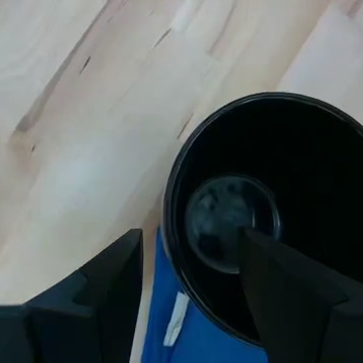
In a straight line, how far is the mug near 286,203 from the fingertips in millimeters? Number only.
124
